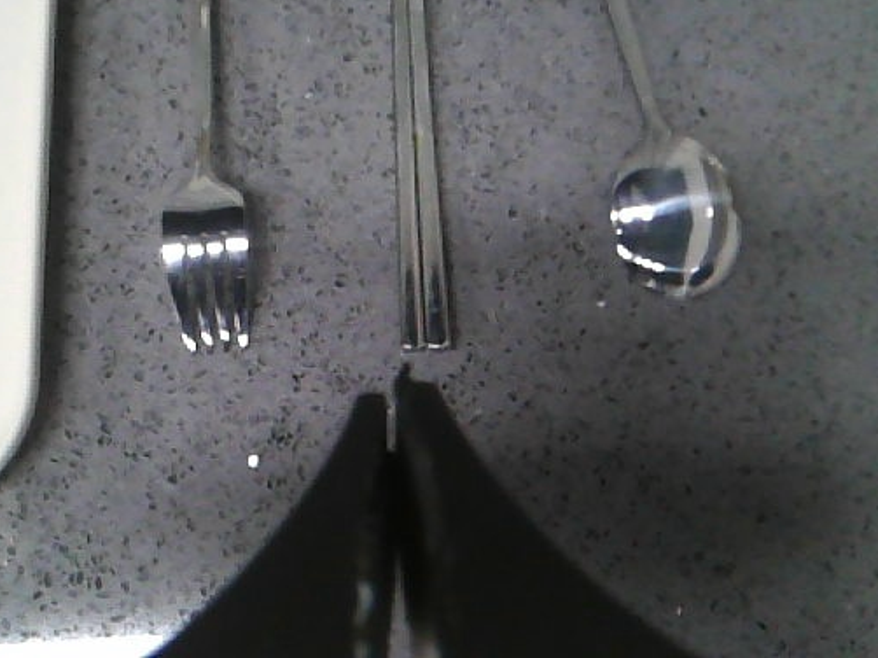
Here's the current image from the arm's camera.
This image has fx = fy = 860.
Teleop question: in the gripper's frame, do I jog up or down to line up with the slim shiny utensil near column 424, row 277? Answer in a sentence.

In the gripper frame, pointing straight at the slim shiny utensil near column 424, row 277 requires the gripper to move down.

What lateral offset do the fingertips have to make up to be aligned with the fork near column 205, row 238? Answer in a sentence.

The sideways correction needed to align the end effector with the fork near column 205, row 238 is 5.3 cm to the left.

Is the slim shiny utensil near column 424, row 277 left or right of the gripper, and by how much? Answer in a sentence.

Centering the tool tip on the slim shiny utensil near column 424, row 277 calls for a sideways translation of 0.8 cm to the right.

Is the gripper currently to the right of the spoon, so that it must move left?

no

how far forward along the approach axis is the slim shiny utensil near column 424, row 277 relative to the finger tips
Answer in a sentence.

In the pointing direction, the distance still to close between the jaws and the slim shiny utensil near column 424, row 277 is 13.0 cm.

